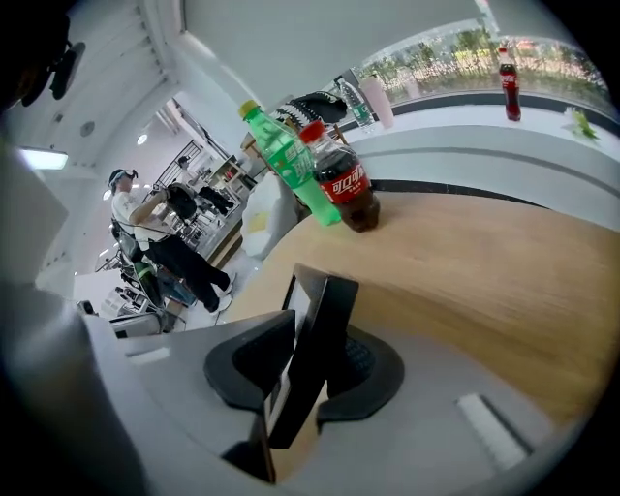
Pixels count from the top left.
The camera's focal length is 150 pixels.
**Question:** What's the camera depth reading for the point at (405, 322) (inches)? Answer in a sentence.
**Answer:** Measured from the camera, the point at (405, 322) is 4.7 inches away.

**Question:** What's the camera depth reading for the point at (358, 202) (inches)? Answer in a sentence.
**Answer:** Measured from the camera, the point at (358, 202) is 7.0 inches away.

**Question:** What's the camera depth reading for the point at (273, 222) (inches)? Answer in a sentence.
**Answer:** Measured from the camera, the point at (273, 222) is 44.7 inches away.

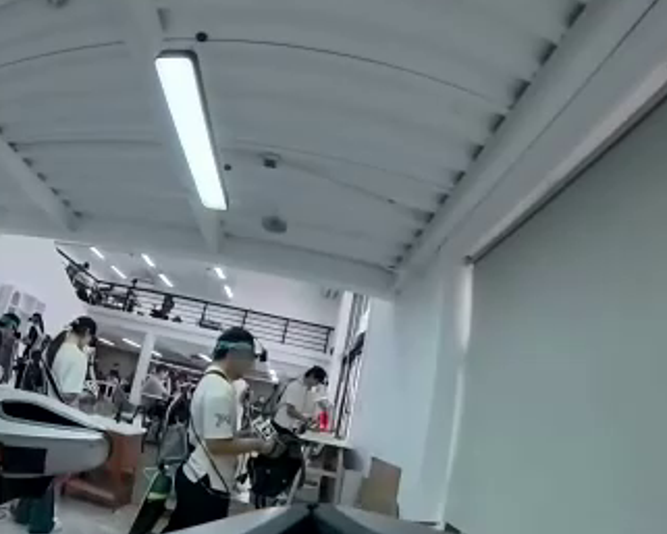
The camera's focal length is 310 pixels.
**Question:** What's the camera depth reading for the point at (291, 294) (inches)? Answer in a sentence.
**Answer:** Measured from the camera, the point at (291, 294) is 185.4 inches away.

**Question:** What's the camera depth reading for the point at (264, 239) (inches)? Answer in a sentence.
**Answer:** Measured from the camera, the point at (264, 239) is 132.0 inches away.

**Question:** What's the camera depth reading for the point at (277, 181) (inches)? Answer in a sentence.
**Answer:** Measured from the camera, the point at (277, 181) is 98.2 inches away.

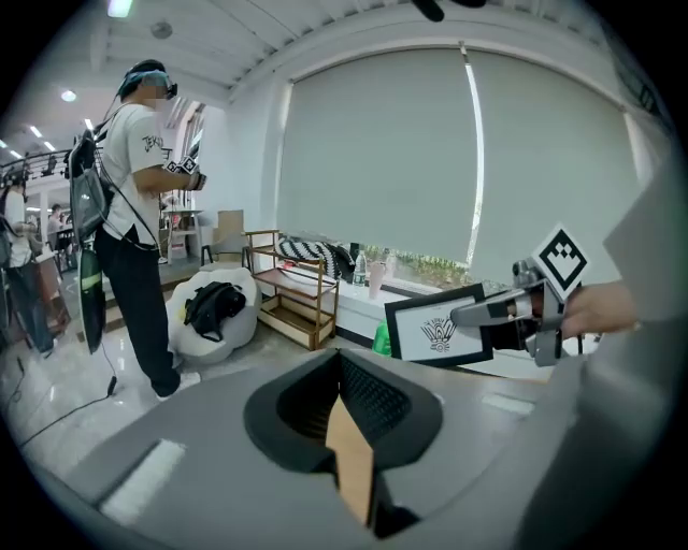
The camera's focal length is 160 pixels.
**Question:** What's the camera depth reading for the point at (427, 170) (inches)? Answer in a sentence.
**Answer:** Measured from the camera, the point at (427, 170) is 35.7 inches away.

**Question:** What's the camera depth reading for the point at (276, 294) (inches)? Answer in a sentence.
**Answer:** Measured from the camera, the point at (276, 294) is 60.7 inches away.

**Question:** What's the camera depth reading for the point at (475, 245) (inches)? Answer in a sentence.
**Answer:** Measured from the camera, the point at (475, 245) is 34.4 inches away.

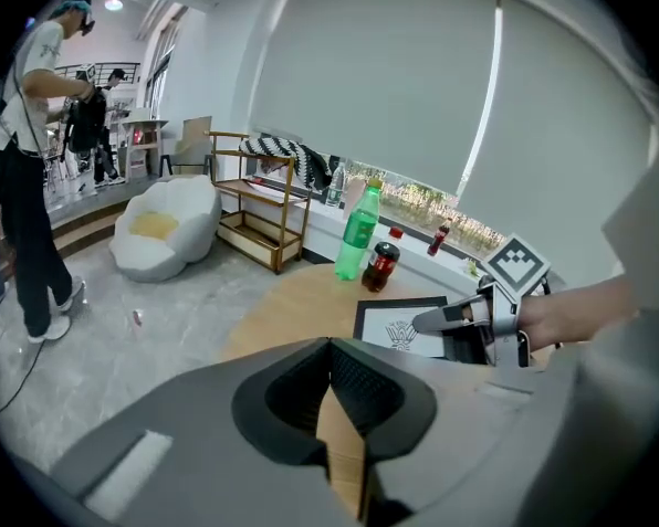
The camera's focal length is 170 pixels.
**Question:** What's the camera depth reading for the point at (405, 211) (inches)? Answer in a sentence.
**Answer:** Measured from the camera, the point at (405, 211) is 44.6 inches away.

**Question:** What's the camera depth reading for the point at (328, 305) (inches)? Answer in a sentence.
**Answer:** Measured from the camera, the point at (328, 305) is 13.5 inches away.

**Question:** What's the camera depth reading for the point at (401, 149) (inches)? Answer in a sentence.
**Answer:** Measured from the camera, the point at (401, 149) is 33.1 inches away.

